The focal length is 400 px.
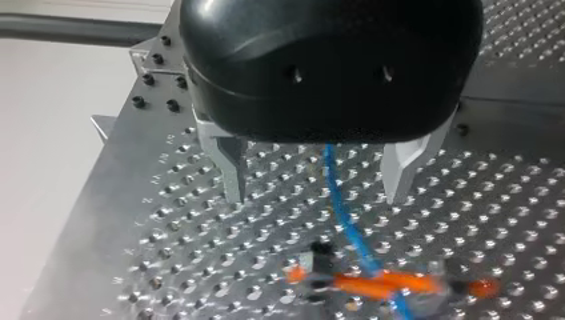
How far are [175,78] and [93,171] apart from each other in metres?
0.116

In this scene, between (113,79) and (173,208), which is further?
(113,79)

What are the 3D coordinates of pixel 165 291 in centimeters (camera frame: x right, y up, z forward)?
(-7.3, -7.2, 24.5)

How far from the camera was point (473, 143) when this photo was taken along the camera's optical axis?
1.075 ft

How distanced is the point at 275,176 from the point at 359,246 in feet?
0.263

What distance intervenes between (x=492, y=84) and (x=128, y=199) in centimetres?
32.9

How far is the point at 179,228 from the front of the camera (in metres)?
0.272

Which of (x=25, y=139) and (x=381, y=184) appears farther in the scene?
(x=25, y=139)

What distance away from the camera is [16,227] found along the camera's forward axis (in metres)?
0.294

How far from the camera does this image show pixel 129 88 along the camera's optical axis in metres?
0.416

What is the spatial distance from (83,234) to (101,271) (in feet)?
0.107

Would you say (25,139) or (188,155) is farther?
(25,139)

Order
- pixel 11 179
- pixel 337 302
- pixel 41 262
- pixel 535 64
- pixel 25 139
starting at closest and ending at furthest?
pixel 337 302 → pixel 41 262 → pixel 11 179 → pixel 25 139 → pixel 535 64

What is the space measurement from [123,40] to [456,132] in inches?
14.67

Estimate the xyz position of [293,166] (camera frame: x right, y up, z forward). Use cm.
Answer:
(0.5, 0.5, 30.8)

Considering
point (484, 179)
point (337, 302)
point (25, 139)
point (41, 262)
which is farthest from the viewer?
point (25, 139)

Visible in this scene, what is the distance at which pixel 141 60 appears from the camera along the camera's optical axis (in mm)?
427

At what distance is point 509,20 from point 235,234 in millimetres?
390

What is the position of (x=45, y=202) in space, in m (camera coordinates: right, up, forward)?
(-0.183, -0.022, 0.309)

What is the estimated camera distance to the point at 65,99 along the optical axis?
0.395m

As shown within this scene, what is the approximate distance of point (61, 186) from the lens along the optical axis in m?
0.320

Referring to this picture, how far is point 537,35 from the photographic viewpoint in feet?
1.402

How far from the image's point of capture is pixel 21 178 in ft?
1.072
